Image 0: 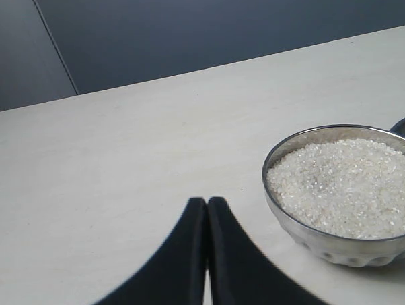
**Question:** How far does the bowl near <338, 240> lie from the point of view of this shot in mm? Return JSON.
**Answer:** {"answer_mm": 229}

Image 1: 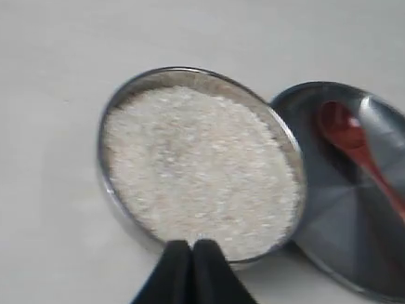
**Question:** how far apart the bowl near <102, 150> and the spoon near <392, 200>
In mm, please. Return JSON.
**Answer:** {"answer_mm": 262}

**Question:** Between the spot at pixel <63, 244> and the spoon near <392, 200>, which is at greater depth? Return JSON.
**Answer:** {"answer": "spoon near <392, 200>"}

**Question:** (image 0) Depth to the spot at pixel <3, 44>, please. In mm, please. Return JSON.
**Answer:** {"answer_mm": 792}

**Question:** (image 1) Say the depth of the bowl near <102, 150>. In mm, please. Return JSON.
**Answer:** {"answer_mm": 260}

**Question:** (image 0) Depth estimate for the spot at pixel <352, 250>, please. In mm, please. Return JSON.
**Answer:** {"answer_mm": 231}

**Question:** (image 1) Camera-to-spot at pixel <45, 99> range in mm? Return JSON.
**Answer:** {"answer_mm": 335}

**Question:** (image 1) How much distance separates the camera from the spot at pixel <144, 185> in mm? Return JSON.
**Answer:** {"answer_mm": 261}

